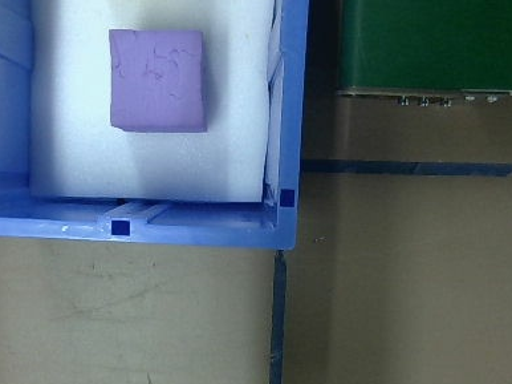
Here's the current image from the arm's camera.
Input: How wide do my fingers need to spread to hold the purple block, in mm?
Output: 58 mm
